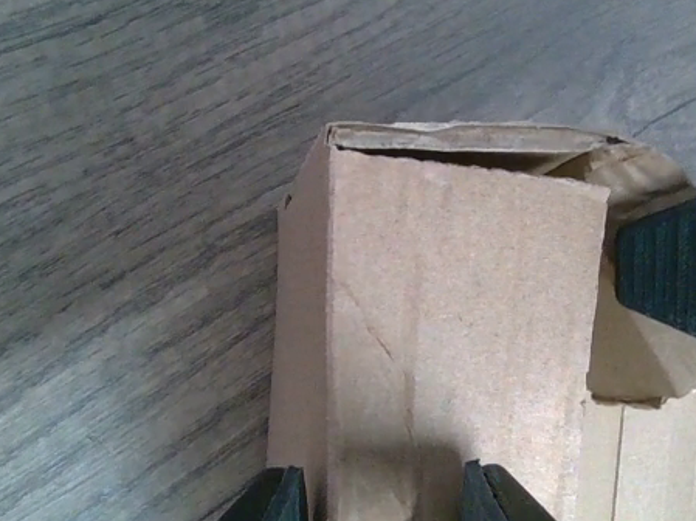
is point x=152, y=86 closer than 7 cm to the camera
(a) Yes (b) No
(b) No
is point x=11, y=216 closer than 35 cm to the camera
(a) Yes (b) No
(a) Yes
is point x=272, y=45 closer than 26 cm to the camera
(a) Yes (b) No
(a) Yes
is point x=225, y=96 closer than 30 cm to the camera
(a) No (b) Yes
(b) Yes
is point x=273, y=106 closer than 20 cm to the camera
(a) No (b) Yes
(b) Yes
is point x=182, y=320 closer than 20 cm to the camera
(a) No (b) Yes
(b) Yes
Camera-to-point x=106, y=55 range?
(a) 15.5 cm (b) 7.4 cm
(a) 15.5 cm
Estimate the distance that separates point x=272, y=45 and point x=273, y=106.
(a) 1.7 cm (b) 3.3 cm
(a) 1.7 cm
